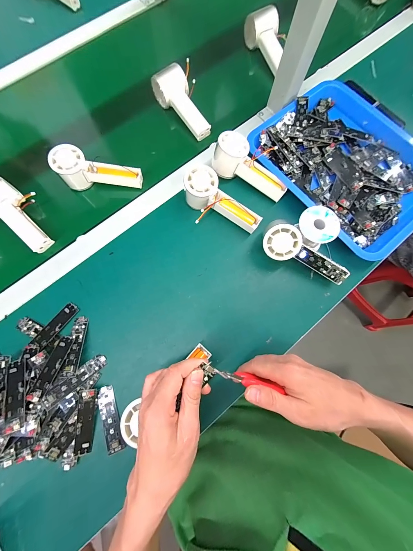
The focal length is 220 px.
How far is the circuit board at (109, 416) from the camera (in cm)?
32.9
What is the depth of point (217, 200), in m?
0.360
